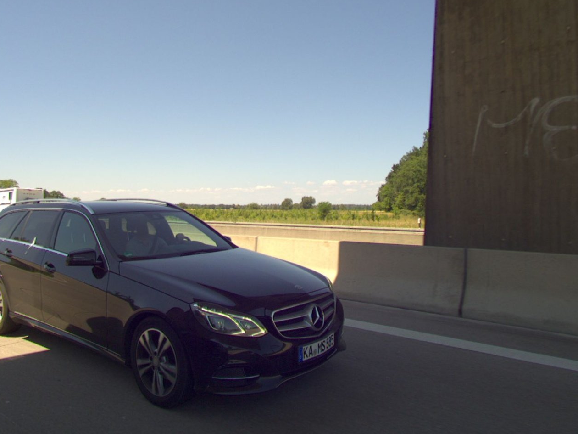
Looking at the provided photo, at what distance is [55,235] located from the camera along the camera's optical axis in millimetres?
6278

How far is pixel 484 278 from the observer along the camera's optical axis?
611 centimetres

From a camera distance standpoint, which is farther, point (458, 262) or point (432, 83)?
point (432, 83)

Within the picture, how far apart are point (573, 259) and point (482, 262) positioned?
931 millimetres

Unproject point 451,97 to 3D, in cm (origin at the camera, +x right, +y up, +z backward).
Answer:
(239, 175, -708)

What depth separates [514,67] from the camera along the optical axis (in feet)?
21.8

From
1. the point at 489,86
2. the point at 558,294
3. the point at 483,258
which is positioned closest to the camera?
the point at 558,294

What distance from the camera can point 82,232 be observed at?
6586 mm

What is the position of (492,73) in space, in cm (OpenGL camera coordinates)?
(283, 198, -675)

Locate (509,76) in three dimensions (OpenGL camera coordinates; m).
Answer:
(3.02, 1.90, -6.65)

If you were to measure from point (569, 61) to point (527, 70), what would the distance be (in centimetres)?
47

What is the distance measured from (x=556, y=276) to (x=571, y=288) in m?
0.18

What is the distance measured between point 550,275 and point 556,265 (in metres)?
0.14

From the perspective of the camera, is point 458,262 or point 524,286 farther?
point 458,262

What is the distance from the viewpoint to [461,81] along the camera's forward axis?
275 inches

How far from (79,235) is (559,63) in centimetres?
695

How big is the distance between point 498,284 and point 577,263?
0.85 m

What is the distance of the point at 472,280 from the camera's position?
6181 mm

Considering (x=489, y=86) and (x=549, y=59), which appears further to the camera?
(x=489, y=86)

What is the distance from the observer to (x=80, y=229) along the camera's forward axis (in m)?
6.64

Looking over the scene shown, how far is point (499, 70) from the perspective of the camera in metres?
6.69

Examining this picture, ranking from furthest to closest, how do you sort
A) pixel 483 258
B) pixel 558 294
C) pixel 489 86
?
1. pixel 489 86
2. pixel 483 258
3. pixel 558 294

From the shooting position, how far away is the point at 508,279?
6.00 m
